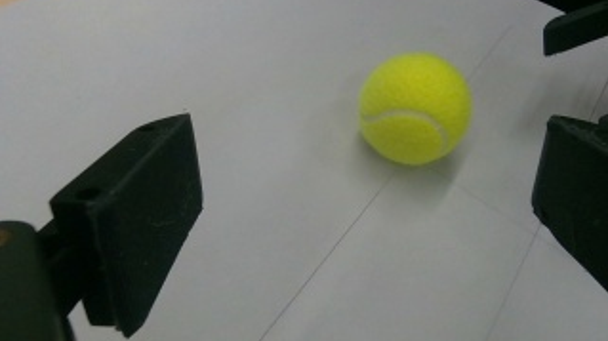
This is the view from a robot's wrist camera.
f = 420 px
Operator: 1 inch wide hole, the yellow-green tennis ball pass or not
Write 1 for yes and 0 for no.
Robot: 0
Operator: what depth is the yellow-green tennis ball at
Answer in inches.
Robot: 8.7 inches
